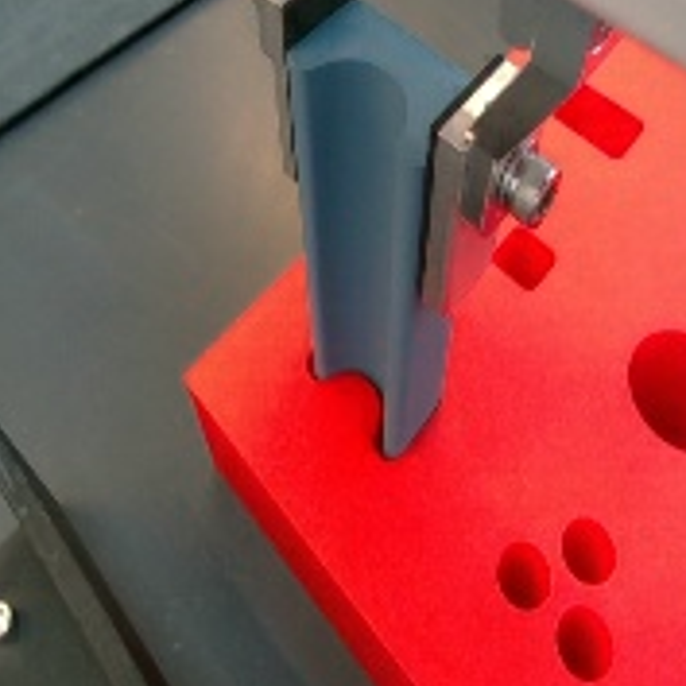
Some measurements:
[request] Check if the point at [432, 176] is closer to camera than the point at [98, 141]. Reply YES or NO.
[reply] YES
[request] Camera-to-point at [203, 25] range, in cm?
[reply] 36.6
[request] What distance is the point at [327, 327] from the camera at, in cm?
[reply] 18.6
